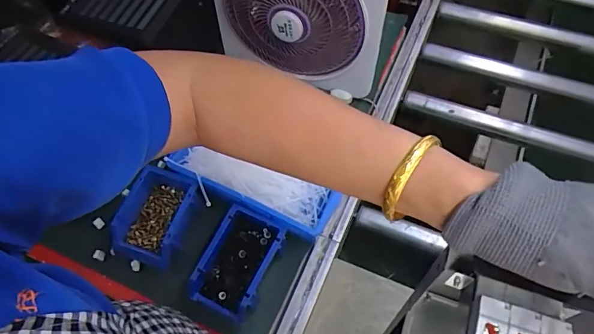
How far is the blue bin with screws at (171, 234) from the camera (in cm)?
71.8
